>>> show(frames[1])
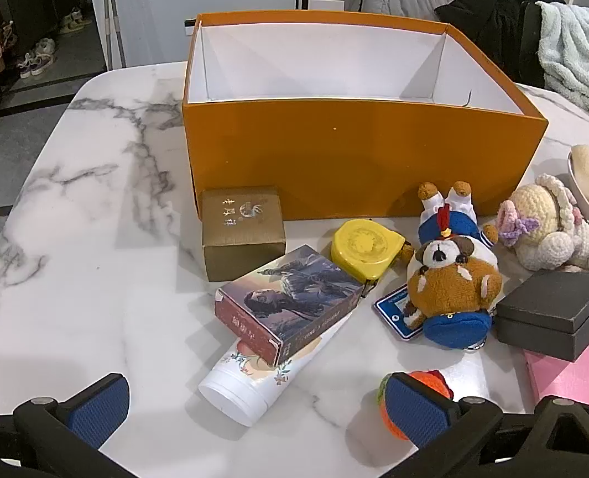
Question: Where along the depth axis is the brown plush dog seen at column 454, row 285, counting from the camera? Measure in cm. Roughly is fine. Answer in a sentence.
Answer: I'd say 26 centimeters.

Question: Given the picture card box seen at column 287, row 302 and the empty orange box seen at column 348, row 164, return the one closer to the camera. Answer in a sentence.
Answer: It looks like the picture card box is nearer.

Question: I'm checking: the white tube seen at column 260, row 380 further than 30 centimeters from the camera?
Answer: No

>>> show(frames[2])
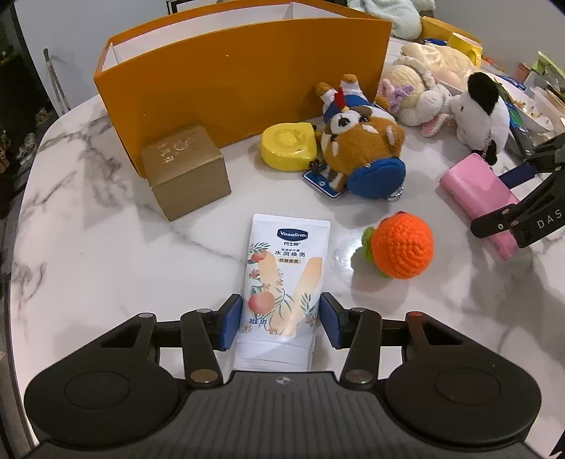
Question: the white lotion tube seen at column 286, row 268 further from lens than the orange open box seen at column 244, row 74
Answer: No

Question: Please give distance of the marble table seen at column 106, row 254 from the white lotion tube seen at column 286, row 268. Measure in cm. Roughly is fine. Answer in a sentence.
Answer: The distance is about 16 centimeters.

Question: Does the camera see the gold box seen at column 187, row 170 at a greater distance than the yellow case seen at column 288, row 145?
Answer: No

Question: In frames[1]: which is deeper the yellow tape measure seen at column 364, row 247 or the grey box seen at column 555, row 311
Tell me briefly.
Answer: The yellow tape measure, I'd say.

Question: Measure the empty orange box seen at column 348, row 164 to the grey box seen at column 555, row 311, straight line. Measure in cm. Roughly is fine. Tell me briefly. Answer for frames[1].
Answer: Somewhere around 19 centimeters.

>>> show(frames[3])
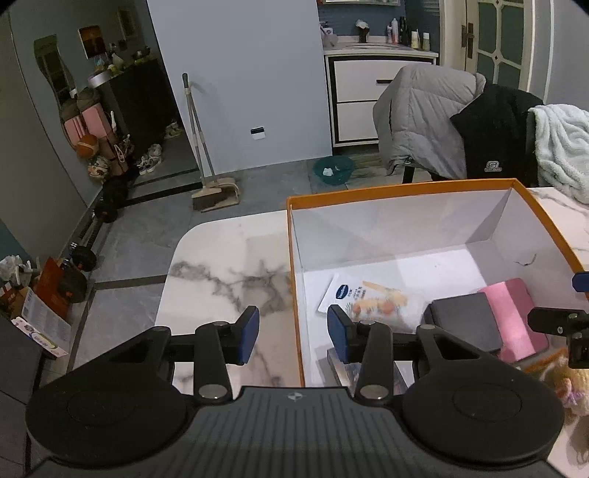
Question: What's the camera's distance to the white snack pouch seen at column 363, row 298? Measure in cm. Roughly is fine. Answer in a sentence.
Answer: The depth is 29 centimeters.

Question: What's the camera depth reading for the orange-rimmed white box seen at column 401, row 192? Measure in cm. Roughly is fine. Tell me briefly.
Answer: 27 centimeters, roughly.

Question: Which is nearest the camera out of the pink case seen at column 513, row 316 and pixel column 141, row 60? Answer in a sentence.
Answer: The pink case seen at column 513, row 316 is closest.

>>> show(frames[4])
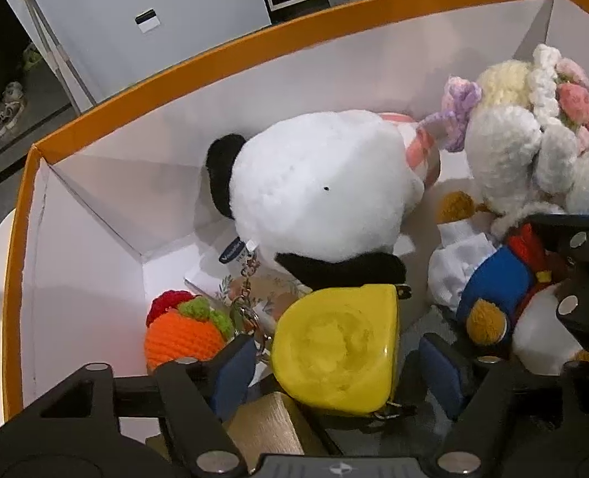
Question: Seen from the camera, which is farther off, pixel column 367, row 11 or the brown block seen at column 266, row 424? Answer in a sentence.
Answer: Pixel column 367, row 11 is more distant.

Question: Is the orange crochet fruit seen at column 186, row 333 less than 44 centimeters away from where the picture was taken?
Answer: Yes

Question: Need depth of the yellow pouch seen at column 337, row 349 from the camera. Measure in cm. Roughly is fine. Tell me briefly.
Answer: Roughly 15 centimeters from the viewpoint.

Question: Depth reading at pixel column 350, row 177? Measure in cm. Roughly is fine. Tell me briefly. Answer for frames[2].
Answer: Approximately 19 centimeters.

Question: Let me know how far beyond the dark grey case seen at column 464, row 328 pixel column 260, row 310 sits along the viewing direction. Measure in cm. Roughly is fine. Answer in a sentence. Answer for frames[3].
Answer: I'd say 9 centimeters.

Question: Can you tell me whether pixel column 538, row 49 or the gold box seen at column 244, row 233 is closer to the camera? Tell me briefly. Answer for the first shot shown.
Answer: Should be the gold box seen at column 244, row 233.

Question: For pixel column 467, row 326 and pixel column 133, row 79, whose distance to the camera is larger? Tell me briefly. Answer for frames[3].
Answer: Pixel column 133, row 79.

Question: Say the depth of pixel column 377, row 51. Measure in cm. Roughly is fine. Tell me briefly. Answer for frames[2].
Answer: Maybe 23 centimeters.

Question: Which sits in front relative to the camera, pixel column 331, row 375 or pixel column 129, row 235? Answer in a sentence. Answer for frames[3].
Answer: Pixel column 331, row 375 is the nearer one.

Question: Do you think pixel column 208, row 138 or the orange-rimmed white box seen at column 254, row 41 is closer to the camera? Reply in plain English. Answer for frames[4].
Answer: The orange-rimmed white box seen at column 254, row 41, I think.

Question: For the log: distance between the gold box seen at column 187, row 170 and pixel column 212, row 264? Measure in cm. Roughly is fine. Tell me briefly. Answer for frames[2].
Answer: Roughly 7 centimeters.

